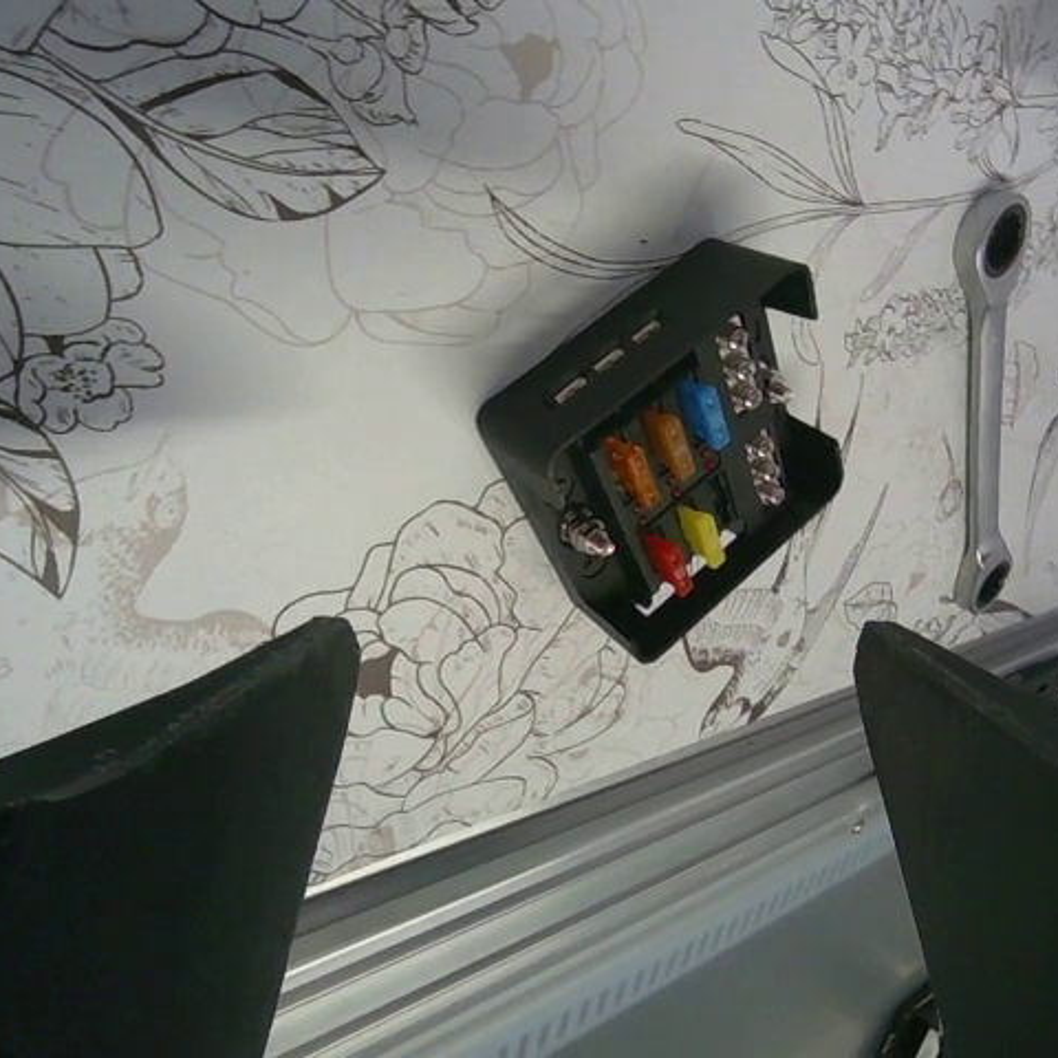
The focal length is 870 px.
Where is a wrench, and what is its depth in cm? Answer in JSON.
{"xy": [992, 232], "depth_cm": 30.6}
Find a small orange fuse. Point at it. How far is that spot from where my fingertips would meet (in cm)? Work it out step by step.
Where the fingertips would meet: at (577, 636), depth ≈ 15.0 cm
Small orange fuse: at (629, 463), depth ≈ 21.0 cm
Ahead = object depth − fingertip depth = 21.0 − 15.0 = 6.0 cm
Right of the fingertips ≈ 1.0 cm
Down from the fingertips ≈ -3.4 cm
Straight-line distance = √(ahead² + right² + down²) = √(6.0² + 1.0² + (-3.4)²) = 7.0 cm
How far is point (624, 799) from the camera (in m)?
0.34
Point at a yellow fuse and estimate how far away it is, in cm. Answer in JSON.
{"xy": [697, 527], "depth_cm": 23.9}
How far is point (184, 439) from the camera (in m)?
0.17
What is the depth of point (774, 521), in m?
0.27
